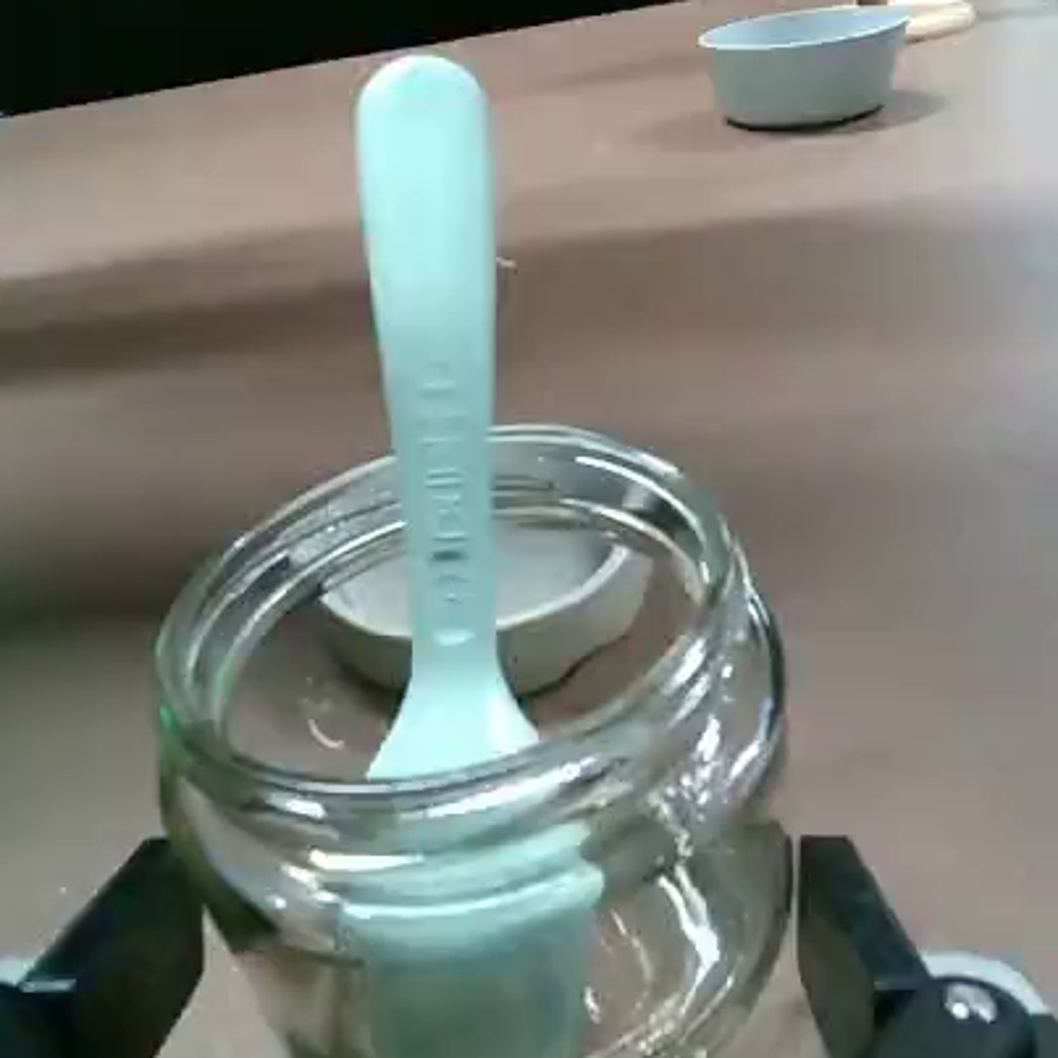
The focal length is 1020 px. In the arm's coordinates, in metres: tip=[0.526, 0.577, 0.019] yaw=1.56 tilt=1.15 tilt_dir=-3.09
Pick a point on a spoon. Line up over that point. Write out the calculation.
Spoon: at (431, 384)
Spot straight below the gripper: (506, 848)
Error right in the picture ≈ 0.002 m
Error up in the picture ≈ 0.016 m
Picture right, in the arm's axes = (cos(yaw), sin(yaw)) = (cos(1.56), sin(1.56)) = (0.011, 1.000)
Picture up, in the arm's axes = (-sin(yaw), cos(yaw)) = (-1.000, 0.011)
Move = error right × picture right + error up × picture up = 0.002 × (0.011, 1.000) + 0.016 × (-1.000, 0.011) = (-0.016, 0.002) m
Goal = tip + move = (0.526, 0.577) + (-0.016, 0.002) = (0.510, 0.579) m
Length of the move = √((-0.016)² + 0.002²) = 0.016 m
Lined up before moving (within 0.02 m)? 0.016 < 0.02, so yes
